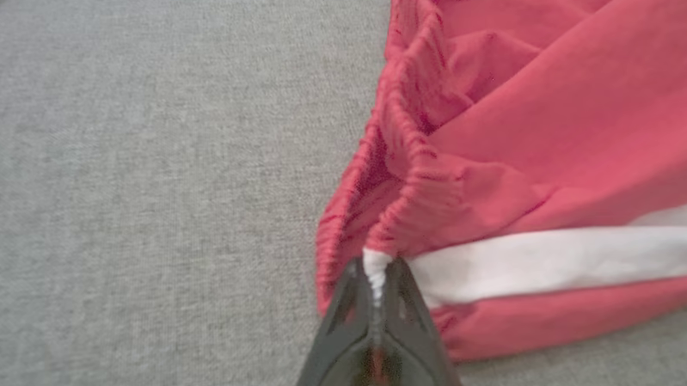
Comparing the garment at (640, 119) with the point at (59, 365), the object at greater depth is the garment at (640, 119).
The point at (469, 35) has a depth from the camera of thirteen centimetres.
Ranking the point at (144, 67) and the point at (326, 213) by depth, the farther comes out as the point at (144, 67).
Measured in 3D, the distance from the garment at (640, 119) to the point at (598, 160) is two centimetres.
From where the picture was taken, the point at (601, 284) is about ten centimetres away.
